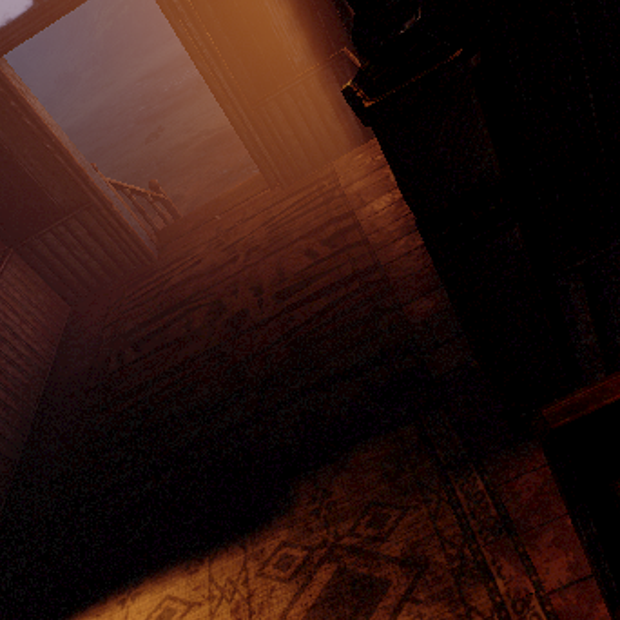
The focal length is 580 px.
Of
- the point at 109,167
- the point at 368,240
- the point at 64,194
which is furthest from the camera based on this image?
the point at 109,167

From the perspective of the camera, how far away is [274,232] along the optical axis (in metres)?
5.30

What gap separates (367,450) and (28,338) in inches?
152

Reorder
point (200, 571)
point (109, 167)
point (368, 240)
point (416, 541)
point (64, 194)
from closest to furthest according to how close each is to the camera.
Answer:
point (416, 541) → point (200, 571) → point (368, 240) → point (64, 194) → point (109, 167)

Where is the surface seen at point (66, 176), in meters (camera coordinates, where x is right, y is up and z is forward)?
(-2.30, 1.25, 5.67)

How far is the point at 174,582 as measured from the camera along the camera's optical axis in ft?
9.52

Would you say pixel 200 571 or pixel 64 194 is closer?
pixel 200 571

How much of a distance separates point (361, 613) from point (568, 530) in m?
0.90

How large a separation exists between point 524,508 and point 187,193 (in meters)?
9.04

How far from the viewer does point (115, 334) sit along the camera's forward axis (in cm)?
535

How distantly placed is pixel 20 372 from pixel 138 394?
145 cm

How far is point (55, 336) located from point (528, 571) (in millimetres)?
5074

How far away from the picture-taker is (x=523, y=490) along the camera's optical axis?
2.40m

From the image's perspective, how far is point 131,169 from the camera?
13394mm

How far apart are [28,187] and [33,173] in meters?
0.16

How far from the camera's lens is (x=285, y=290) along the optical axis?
4.45 meters

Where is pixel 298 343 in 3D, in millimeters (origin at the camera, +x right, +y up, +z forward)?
(-72, -232, 3878)

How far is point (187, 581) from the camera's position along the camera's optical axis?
2874mm

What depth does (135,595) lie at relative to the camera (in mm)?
2965

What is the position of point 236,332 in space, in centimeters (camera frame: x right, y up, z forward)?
(-54, -18, 435)

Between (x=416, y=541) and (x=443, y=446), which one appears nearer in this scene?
(x=416, y=541)

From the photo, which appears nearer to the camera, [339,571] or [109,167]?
[339,571]

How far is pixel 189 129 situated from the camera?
1348cm
